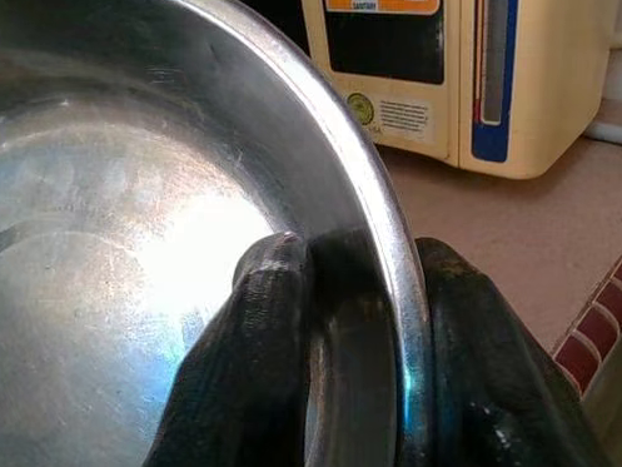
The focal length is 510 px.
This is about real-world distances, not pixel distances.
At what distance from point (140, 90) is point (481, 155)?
180 millimetres

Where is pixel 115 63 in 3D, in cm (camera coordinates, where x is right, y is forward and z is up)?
(-4.5, 11.4, 3.9)

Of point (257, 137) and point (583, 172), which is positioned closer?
point (257, 137)

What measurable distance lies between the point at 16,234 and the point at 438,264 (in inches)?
4.24

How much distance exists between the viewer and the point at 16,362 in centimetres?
12.0

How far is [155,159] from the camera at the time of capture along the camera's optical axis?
124mm

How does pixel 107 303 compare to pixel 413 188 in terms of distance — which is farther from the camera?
pixel 413 188

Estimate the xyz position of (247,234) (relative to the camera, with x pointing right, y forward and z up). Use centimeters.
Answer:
(-1.5, 11.6, 0.0)

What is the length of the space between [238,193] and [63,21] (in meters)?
0.053

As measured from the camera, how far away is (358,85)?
272 mm

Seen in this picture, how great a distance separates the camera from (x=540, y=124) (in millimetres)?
228

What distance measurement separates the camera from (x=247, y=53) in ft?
0.298

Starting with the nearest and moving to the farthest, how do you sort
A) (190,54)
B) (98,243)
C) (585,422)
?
(585,422)
(190,54)
(98,243)

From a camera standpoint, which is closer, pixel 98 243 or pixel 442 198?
pixel 98 243

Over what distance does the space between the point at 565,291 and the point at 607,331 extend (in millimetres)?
23

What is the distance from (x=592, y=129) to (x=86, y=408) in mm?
308

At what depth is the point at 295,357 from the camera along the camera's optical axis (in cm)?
6.3

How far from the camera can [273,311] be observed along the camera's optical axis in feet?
0.223

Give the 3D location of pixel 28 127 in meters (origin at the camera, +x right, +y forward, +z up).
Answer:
(-0.074, 0.130, 0.028)

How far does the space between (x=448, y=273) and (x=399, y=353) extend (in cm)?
1.6

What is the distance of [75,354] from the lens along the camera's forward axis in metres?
0.118

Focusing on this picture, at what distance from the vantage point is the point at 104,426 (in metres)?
0.113

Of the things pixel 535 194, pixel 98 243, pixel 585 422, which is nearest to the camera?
pixel 585 422
